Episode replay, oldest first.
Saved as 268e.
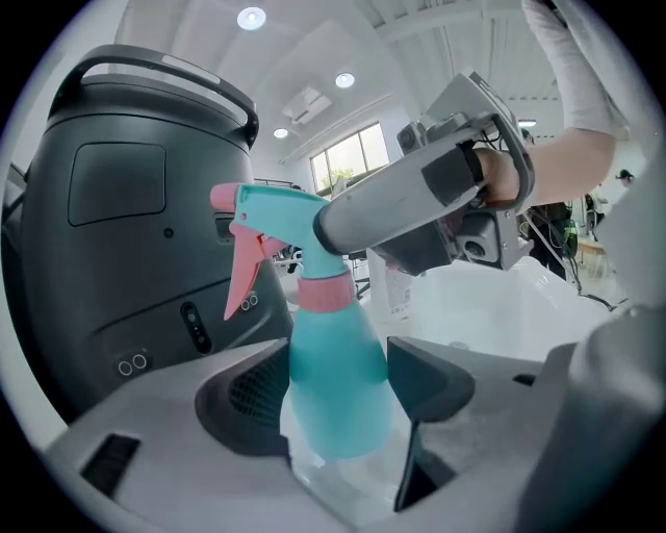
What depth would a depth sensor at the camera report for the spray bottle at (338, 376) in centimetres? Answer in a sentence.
From where the picture was taken, the spray bottle at (338, 376) is about 7.1 cm away.
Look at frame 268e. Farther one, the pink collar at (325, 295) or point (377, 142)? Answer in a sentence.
Of the pink collar at (325, 295) and point (377, 142), the one with the larger depth is point (377, 142).
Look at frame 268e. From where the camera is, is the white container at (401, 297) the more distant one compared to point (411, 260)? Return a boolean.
true
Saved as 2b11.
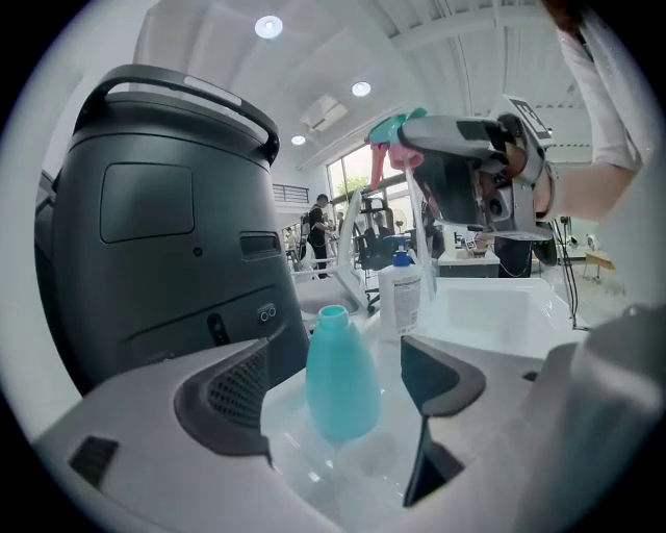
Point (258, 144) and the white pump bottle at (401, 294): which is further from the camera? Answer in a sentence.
Out of point (258, 144) and the white pump bottle at (401, 294), the one further from the camera is point (258, 144).
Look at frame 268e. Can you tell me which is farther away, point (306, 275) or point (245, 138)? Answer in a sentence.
Given point (306, 275) and point (245, 138), the farther one from the lens is point (245, 138).
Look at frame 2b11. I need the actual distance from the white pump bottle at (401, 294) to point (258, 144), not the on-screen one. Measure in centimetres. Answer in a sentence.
In the real scene, the white pump bottle at (401, 294) and point (258, 144) are separated by 50.5 cm, point to point.
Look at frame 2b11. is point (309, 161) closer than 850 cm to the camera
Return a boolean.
true
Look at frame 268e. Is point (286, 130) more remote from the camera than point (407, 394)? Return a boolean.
true
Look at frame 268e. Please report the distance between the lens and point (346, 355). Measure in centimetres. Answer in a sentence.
From the lens, point (346, 355) is about 7.3 cm away.
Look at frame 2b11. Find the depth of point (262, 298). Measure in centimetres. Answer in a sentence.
Point (262, 298) lies at roughly 33.0 cm from the camera.
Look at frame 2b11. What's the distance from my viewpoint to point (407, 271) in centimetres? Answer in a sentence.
Point (407, 271) appears at a camera distance of 25.9 cm.
